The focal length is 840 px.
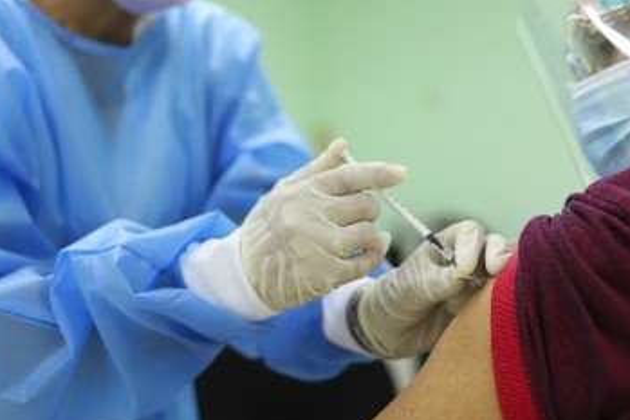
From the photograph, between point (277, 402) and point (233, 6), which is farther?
point (233, 6)

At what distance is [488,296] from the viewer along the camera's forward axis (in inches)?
31.5

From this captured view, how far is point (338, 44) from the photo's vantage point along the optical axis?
306 cm

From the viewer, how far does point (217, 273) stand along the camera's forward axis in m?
0.95

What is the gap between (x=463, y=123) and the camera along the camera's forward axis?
2.73 meters

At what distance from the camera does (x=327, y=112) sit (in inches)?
121

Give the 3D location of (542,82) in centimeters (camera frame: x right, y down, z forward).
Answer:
(32, -18, 117)

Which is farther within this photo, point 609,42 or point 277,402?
point 277,402

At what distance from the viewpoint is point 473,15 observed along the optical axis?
8.88ft

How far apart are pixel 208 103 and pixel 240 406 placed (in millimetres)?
980

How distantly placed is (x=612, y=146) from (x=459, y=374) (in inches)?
14.3

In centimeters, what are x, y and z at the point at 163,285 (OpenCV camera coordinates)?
(-18, 9, 97)

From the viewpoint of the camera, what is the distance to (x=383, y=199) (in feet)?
3.35

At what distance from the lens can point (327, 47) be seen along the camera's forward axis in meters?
3.09

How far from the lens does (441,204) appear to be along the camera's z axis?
9.07ft

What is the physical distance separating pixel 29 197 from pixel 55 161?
7 cm

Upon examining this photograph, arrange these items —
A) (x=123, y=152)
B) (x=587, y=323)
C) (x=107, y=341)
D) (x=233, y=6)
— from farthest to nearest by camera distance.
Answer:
(x=233, y=6) > (x=123, y=152) > (x=107, y=341) > (x=587, y=323)

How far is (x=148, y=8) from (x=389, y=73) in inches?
66.5

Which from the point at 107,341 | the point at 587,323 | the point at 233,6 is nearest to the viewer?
the point at 587,323

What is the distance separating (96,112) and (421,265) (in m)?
0.55

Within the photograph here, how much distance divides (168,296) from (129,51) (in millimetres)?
552

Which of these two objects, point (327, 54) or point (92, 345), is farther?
point (327, 54)

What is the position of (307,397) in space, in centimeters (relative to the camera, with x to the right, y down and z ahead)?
(-2, 48, 218)
